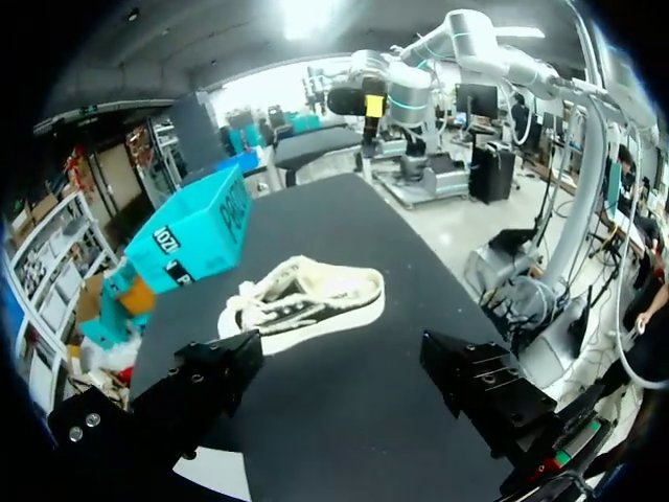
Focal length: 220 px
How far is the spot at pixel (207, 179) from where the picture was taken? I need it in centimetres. around 66.7cm
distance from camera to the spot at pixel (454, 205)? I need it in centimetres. around 186.5cm
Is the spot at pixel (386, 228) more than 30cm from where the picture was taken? yes
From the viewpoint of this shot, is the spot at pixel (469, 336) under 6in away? no
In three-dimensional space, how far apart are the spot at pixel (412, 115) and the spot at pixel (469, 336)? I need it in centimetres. around 52.9cm
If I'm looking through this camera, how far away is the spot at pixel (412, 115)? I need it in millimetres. around 474mm
